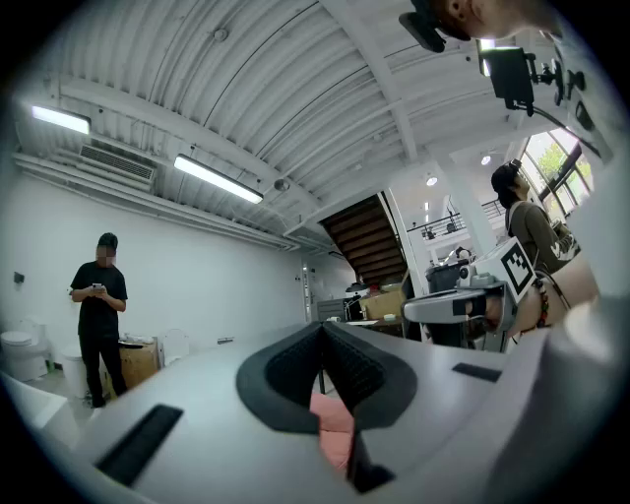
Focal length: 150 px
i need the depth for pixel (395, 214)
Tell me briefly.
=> 202 centimeters.
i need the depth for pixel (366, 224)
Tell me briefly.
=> 299 centimeters.
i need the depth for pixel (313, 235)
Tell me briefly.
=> 369 centimeters.
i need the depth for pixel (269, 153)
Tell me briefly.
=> 165 centimeters.
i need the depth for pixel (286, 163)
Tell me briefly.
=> 187 centimeters.
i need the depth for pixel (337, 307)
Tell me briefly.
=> 217 centimeters.
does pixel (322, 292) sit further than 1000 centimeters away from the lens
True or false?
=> False.
